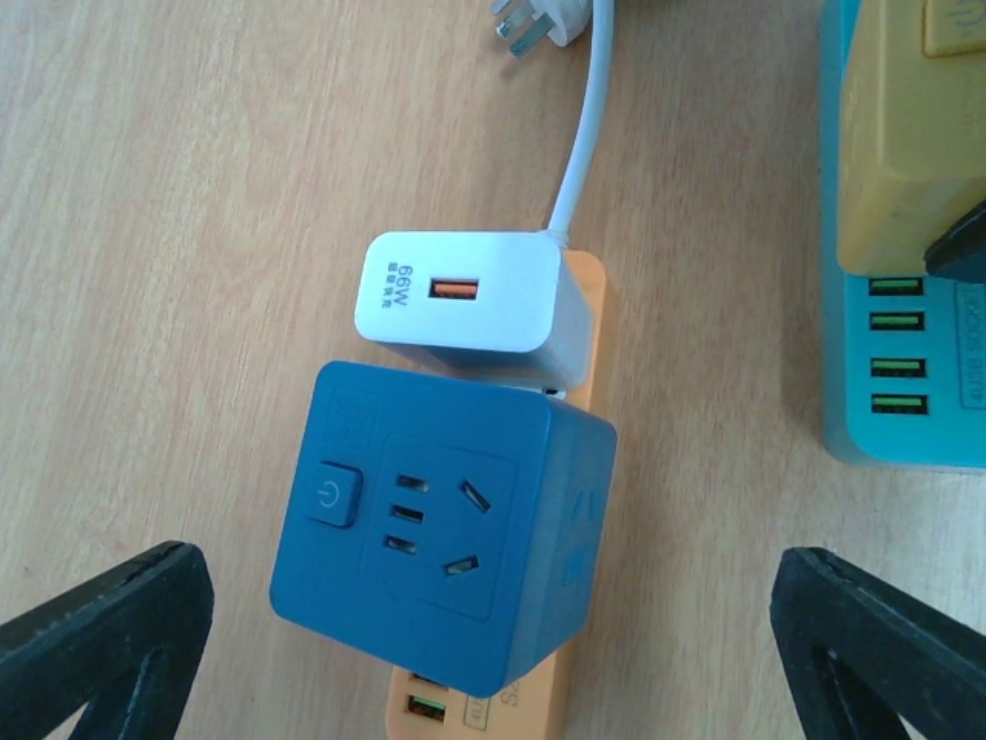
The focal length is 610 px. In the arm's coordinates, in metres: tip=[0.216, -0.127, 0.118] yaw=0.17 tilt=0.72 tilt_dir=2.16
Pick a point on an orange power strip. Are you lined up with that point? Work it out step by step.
Orange power strip: at (425, 709)
Where the gripper would land, going straight down: (529, 563)
Offset right in the picture ≈ -0.053 m
Offset up in the picture ≈ -0.053 m
Picture right, in the arm's axes = (cos(yaw), sin(yaw)) = (cos(0.17), sin(0.17)) = (0.986, 0.169)
Picture up, in the arm's axes = (-sin(yaw), cos(yaw)) = (-0.169, 0.986)
Move = offset right · picture right + offset up · picture up = -0.053 · (0.986, 0.169) + (-0.053) · (-0.169, 0.986) = (-0.043, -0.061) m
Target = tip + move = (0.216, -0.127) + (-0.043, -0.061) = (0.173, -0.188) m
Length of the move = √((-0.043)² + (-0.061)²) = 0.075 m
Lined up (within 0.02 m)? 0.075 ≥ 0.02, so no
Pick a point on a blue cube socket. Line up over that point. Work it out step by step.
Blue cube socket: at (442, 523)
Where the gripper would land, going straight down: (529, 563)
Offset right in the picture ≈ -0.018 m
Offset up in the picture ≈ 0.007 m
Picture right, in the arm's axes = (cos(yaw), sin(yaw)) = (cos(0.17), sin(0.17)) = (0.986, 0.169)
Picture up, in the arm's axes = (-sin(yaw), cos(yaw)) = (-0.169, 0.986)
Move = offset right · picture right + offset up · picture up = -0.018 · (0.986, 0.169) + 0.007 · (-0.169, 0.986) = (-0.019, 0.004) m
Target = tip + move = (0.216, -0.127) + (-0.019, 0.004) = (0.197, -0.123) m
Length of the move = √((-0.019)² + 0.004²) = 0.019 m
Lined up to begin with (within 0.02 m)? 0.019 < 0.02, so yes
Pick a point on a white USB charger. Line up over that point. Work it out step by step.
White USB charger: at (473, 304)
Where the gripper would land, going straight down: (529, 563)
Offset right in the picture ≈ -0.016 m
Offset up in the picture ≈ 0.055 m
Picture right, in the arm's axes = (cos(yaw), sin(yaw)) = (cos(0.17), sin(0.17)) = (0.986, 0.169)
Picture up, in the arm's axes = (-sin(yaw), cos(yaw)) = (-0.169, 0.986)
Move = offset right · picture right + offset up · picture up = -0.016 · (0.986, 0.169) + 0.055 · (-0.169, 0.986) = (-0.025, 0.052) m
Target = tip + move = (0.216, -0.127) + (-0.025, 0.052) = (0.191, -0.075) m
Length of the move = √((-0.025)² + 0.052²) = 0.058 m
Lined up to begin with (within 0.02 m)? 0.058 ≥ 0.02, so no
